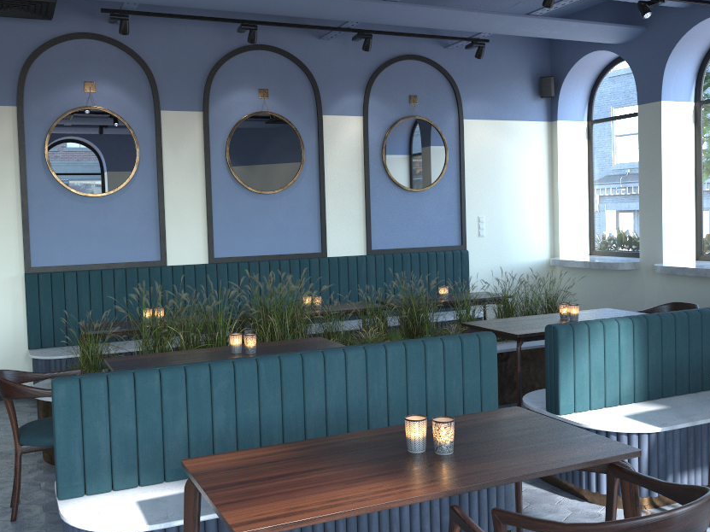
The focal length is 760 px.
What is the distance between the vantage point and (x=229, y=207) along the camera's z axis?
7725 millimetres

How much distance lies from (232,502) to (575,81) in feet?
26.8

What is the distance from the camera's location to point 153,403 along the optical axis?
327 centimetres

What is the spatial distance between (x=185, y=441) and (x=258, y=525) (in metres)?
1.35

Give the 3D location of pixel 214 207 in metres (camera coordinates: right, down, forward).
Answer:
(-1.43, -0.60, 7.66)

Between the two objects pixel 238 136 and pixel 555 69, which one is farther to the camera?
pixel 555 69

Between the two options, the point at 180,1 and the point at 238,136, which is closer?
the point at 180,1

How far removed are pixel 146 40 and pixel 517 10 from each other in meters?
4.22

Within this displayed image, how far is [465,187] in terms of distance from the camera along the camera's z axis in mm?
8882

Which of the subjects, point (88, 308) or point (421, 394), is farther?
point (88, 308)

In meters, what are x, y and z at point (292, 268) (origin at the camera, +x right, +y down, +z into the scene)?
(-0.66, 0.03, 7.96)

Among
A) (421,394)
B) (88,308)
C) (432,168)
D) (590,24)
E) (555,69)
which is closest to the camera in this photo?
(421,394)

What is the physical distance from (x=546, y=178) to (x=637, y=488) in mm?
7149

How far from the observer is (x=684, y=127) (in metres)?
7.99

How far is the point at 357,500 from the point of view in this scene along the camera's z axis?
224 centimetres

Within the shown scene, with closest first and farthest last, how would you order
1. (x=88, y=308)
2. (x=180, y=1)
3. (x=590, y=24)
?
(x=180, y=1) → (x=88, y=308) → (x=590, y=24)

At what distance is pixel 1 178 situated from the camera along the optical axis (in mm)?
6818

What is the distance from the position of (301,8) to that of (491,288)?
4205mm

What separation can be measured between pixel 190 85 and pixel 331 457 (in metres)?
5.66

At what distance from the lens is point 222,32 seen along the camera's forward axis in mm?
7605

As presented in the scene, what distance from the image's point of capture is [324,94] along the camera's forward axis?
8.11 metres

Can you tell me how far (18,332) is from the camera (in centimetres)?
694

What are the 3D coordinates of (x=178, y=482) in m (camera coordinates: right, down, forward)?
(-0.77, 0.95, 3.32)
